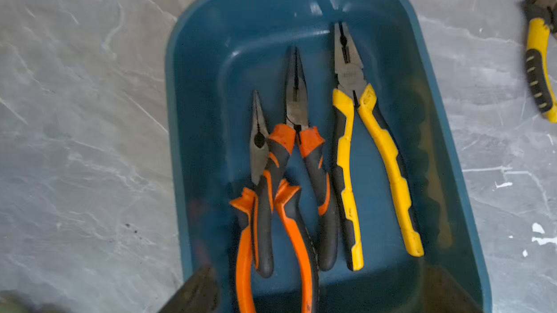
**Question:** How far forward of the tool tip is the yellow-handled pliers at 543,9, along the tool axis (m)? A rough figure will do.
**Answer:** 0.21

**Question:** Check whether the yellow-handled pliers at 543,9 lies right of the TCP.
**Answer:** yes

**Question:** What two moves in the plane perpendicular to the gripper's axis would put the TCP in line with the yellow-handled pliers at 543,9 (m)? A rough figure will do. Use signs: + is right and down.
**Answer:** [0.20, -0.05]

